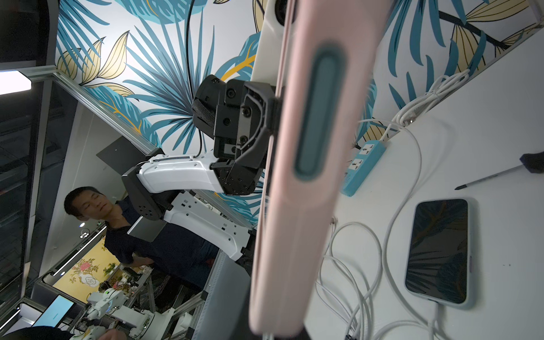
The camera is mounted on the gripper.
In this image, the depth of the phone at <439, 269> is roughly 266 mm.
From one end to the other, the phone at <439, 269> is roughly 147 mm.
